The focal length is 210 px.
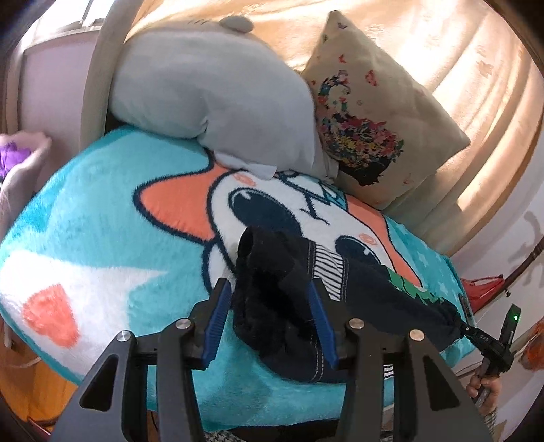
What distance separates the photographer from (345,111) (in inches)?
11.72

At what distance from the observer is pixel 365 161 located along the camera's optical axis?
0.36 metres

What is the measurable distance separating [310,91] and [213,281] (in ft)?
1.12

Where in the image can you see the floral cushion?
(374,136)

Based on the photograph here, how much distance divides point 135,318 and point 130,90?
0.31 m

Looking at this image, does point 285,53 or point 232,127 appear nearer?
point 232,127

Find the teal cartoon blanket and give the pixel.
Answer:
[102, 211]

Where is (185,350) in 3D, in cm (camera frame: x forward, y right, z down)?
(6.3, -3.1, 4.5)

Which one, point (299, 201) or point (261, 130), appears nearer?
point (261, 130)

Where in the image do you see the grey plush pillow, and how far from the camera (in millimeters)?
(218, 92), 232 millimeters

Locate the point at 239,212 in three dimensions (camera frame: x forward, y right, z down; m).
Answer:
(0.250, -0.037, -0.019)

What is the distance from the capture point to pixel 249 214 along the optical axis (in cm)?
25.6

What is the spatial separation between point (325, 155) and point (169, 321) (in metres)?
0.38

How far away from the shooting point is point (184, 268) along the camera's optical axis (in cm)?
16.9

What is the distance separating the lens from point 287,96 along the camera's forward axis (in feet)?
0.87

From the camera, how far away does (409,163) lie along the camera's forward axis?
33.3cm

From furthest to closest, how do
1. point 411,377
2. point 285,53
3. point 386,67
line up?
point 285,53 > point 386,67 > point 411,377

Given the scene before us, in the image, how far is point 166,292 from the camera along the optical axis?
0.483ft

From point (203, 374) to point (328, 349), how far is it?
104 millimetres

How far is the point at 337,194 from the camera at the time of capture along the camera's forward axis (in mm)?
415
